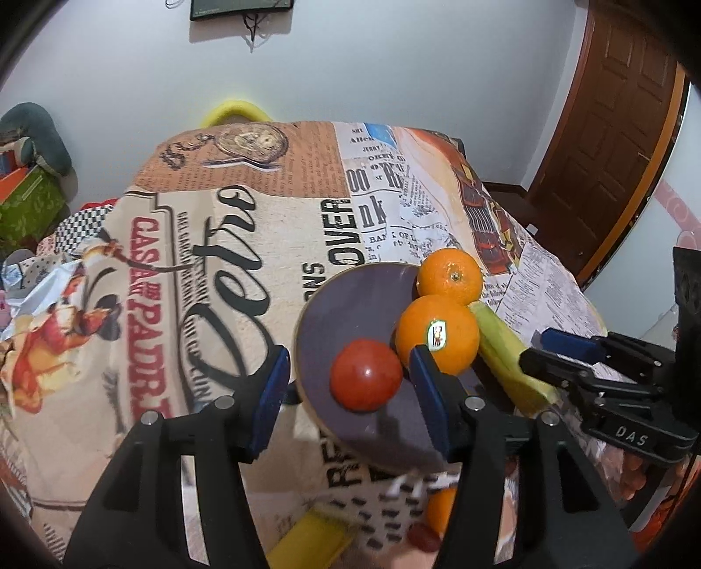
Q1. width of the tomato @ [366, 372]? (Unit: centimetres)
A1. ~4.8 centimetres

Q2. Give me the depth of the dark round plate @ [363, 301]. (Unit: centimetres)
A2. ~23.5 centimetres

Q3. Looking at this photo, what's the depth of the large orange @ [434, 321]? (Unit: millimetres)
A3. ~173 millimetres

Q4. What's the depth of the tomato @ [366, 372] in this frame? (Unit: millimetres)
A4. ~155 millimetres

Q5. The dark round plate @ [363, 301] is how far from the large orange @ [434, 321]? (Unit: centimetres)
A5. ~7.7 centimetres

